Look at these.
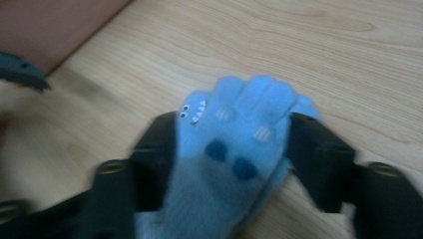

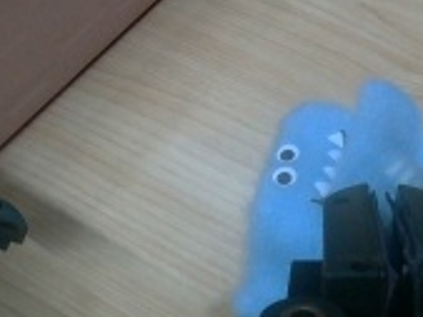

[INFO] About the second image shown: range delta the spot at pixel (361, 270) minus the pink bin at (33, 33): -0.19 meters
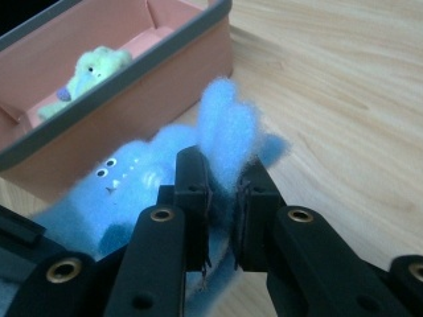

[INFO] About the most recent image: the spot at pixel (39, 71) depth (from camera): 0.34 meters
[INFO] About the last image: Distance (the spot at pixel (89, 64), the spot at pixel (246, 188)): 0.28 meters
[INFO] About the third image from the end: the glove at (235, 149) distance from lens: 0.11 meters
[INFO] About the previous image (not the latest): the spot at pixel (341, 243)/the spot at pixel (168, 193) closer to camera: the spot at pixel (341, 243)
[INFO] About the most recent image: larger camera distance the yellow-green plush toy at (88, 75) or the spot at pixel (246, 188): the yellow-green plush toy at (88, 75)
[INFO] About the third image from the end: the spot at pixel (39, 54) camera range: 0.20 meters
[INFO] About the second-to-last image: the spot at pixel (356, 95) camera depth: 0.25 meters
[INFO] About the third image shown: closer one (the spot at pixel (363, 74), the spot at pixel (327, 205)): the spot at pixel (327, 205)
